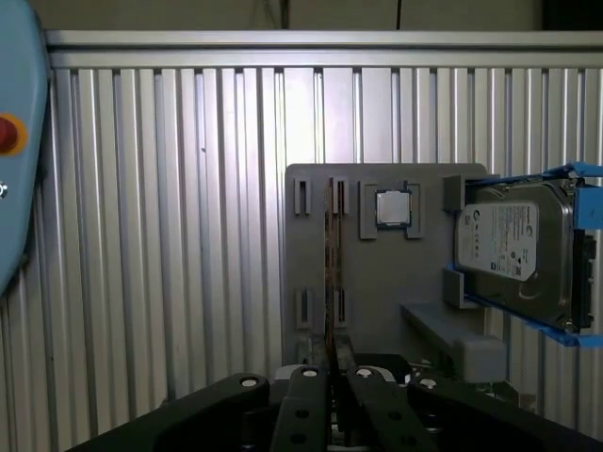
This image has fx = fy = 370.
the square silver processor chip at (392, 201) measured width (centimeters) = 3
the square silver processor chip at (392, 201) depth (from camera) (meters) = 0.36
